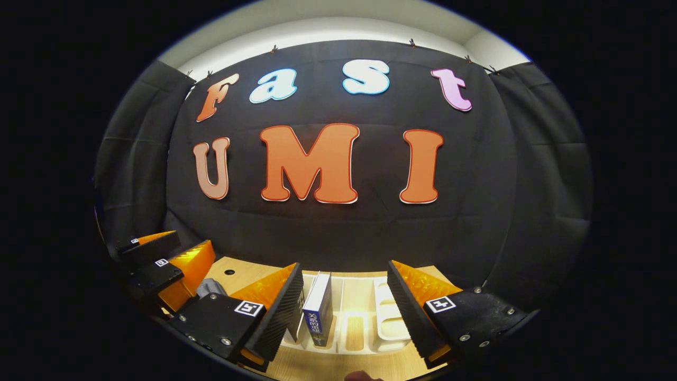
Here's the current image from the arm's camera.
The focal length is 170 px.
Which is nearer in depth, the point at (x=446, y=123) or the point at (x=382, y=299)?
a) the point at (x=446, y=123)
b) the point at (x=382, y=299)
b) the point at (x=382, y=299)
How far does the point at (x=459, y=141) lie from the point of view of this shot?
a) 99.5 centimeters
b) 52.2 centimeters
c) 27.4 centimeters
b) 52.2 centimeters
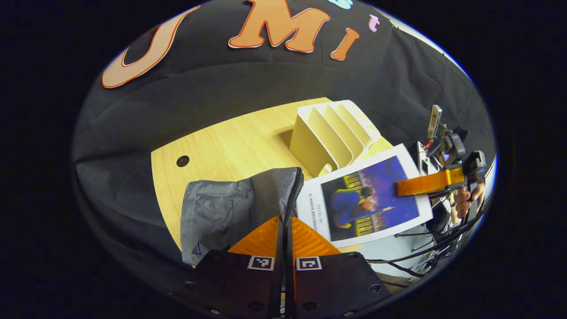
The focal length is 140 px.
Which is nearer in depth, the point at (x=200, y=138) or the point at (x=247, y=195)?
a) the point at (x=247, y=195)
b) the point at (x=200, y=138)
a) the point at (x=247, y=195)
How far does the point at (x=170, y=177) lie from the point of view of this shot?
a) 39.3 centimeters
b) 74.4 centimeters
a) 39.3 centimeters
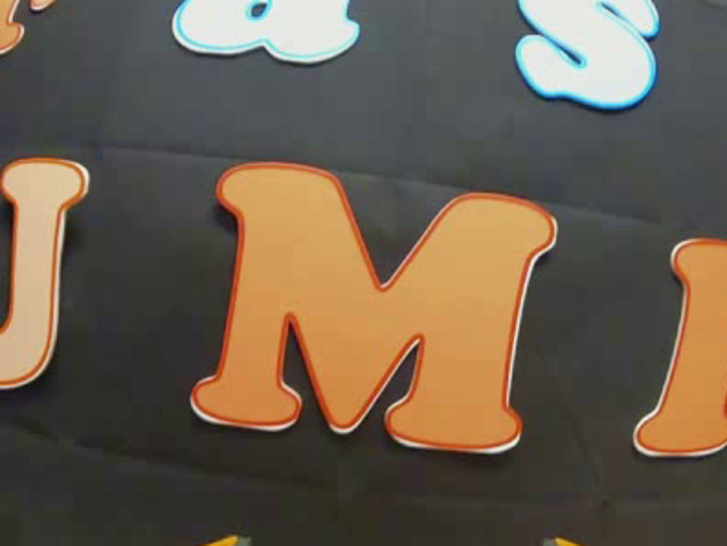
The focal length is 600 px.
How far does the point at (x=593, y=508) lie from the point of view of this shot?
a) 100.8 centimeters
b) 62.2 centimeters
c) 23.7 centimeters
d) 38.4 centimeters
b) 62.2 centimeters
